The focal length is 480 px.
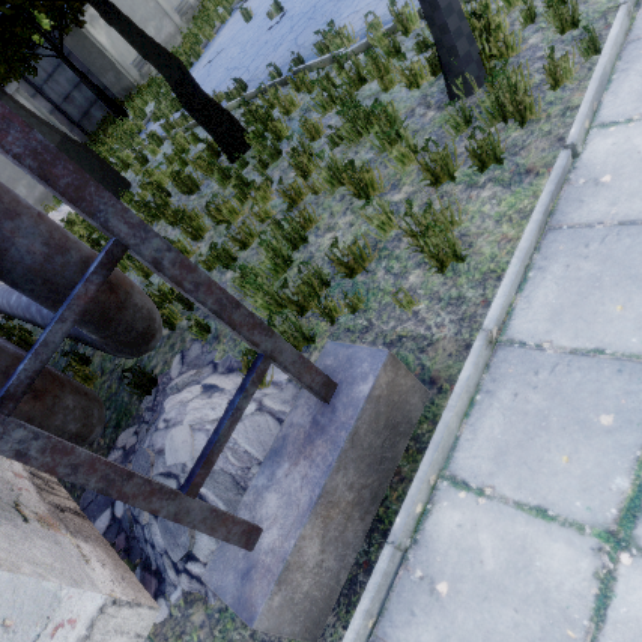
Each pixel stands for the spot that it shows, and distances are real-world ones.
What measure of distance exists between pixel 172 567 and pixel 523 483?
9.23ft

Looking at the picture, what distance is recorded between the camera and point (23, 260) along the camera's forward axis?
10.9 ft

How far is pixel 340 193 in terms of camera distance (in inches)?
229

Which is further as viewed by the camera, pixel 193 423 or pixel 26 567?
pixel 193 423

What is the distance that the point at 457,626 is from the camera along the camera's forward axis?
2434mm

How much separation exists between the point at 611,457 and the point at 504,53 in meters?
4.43

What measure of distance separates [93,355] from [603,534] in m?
7.45

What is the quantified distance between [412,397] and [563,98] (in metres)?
3.07

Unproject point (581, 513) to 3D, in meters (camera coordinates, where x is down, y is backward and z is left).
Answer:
(0.98, -2.42, -1.32)

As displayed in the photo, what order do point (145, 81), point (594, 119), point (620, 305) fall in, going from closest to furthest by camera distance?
point (620, 305) → point (594, 119) → point (145, 81)

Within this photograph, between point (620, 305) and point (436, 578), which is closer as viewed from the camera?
point (436, 578)

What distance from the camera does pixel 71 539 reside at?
419cm

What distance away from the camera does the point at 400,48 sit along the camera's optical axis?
6965mm

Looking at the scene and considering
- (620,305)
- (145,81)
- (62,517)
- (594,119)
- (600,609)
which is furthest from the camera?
(145,81)

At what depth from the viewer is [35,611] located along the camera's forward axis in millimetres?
3087

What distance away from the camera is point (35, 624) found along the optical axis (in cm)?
309

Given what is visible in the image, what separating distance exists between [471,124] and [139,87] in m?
18.9

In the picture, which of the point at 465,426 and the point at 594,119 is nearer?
the point at 465,426

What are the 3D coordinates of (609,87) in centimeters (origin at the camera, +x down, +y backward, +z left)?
(-187, -409, -233)

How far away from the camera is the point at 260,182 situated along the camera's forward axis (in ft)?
22.9

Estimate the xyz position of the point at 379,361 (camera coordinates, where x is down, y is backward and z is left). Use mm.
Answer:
(265, -3017, -363)

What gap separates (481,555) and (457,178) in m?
3.33

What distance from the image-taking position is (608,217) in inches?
133
